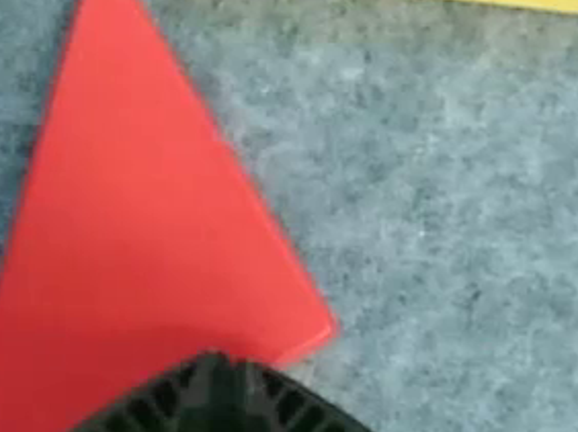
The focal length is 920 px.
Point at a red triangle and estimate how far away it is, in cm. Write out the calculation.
Pixel: (146, 258)
Edges: (8, 244), (329, 339)
Apparent size = sqrt((329 - 8)^2 + (339 - 244)^2) = 335 px
True size: about 4.8 cm
Depth = focal length * true size / apparent size = 920 * 4.8 / 335 = 13.2 cm
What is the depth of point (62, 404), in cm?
12.8
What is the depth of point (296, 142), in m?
0.141
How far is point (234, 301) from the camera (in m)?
0.130
